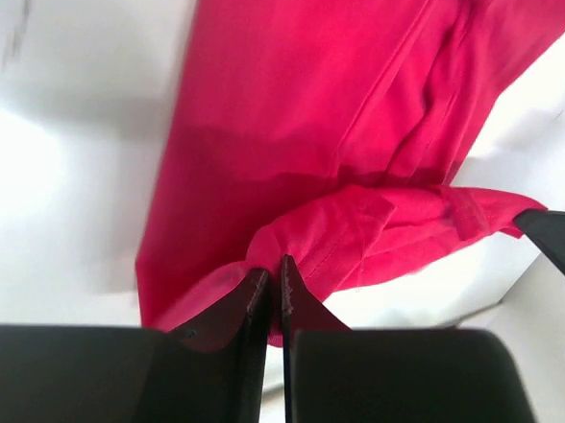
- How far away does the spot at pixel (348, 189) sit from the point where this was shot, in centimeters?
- 22.4 centimeters
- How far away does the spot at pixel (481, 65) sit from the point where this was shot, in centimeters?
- 23.5 centimeters
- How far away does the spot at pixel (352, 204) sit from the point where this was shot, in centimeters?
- 21.5 centimeters
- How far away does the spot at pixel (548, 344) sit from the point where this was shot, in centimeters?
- 69.7 centimeters
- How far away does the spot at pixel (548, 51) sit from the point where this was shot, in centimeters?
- 28.2 centimeters
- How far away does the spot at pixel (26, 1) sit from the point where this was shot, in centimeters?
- 11.5 centimeters
